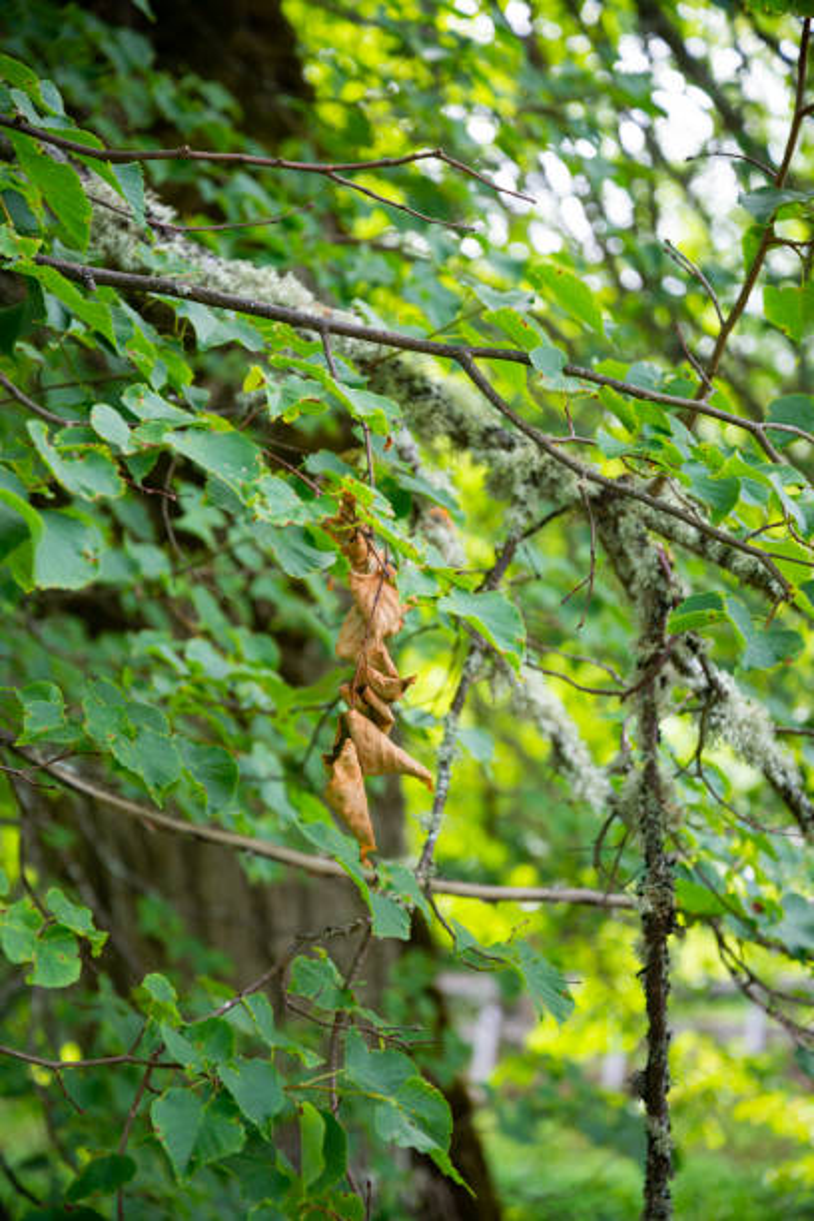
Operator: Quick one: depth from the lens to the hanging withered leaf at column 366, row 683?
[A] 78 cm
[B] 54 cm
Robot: A
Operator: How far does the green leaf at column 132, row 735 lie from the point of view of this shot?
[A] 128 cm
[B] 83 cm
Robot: B
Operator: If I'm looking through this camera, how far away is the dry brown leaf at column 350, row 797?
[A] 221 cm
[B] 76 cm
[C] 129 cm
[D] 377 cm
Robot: B
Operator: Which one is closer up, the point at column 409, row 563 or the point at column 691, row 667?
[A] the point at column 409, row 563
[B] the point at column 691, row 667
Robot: A
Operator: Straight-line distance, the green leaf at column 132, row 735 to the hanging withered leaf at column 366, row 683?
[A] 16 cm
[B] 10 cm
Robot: A
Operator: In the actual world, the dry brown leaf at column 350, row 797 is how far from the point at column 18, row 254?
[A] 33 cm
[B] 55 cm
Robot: A
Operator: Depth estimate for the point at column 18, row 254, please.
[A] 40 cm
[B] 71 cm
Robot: B
